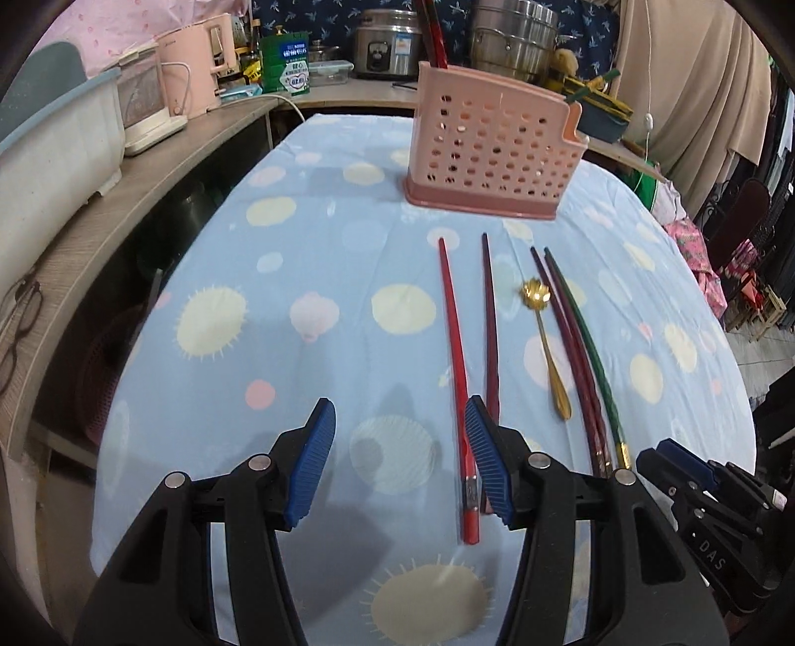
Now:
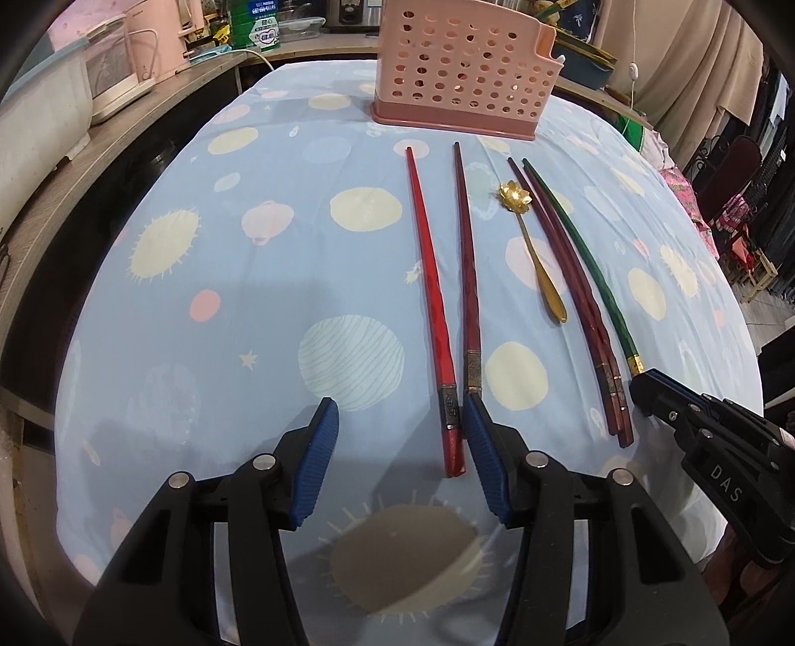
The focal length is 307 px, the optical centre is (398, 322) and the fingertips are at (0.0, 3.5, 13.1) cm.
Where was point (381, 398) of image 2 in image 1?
[416, 485]
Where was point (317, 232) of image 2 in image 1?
[360, 332]
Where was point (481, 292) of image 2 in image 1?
[501, 395]
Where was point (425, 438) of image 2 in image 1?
[450, 516]
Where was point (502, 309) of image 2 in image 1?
[518, 408]
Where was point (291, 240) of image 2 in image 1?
[337, 338]
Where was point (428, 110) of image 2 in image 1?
[458, 193]
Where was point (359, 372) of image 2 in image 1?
[399, 463]
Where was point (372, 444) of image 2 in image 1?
[408, 521]
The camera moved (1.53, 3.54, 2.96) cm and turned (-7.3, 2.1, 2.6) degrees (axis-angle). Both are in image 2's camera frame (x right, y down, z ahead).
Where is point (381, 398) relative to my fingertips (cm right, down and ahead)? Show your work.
Match in image 1: (416, 485)
Lens distortion: too large to triangulate
Estimated depth ≈ 12.9 cm
Right of the camera = (x - centre x) * depth / focal length = (381 - 398) * 12.9 / 307 = -0.7 cm
Down from the camera = (y - centre y) * depth / focal length = (398 - 322) * 12.9 / 307 = 3.2 cm
Offset = (right, down, depth) - fingertips = (-0.7, 3.2, 12.9) - (0.0, 3.5, 13.1) = (-0.7, -0.3, -0.2) cm
Between the fingers? yes
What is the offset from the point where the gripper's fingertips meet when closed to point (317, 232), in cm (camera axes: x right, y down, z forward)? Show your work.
Match in image 1: (360, 332)
Lens distortion: too large to triangulate
Estimated depth ≈ 17.2 cm
Right of the camera ≈ -4.8 cm
Down from the camera ≈ -5.3 cm
Offset = (right, down, depth) - fingertips = (-4.8, -5.3, 17.2) - (0.0, 3.5, 13.1) = (-4.8, -8.8, 4.1) cm
Between the fingers? no
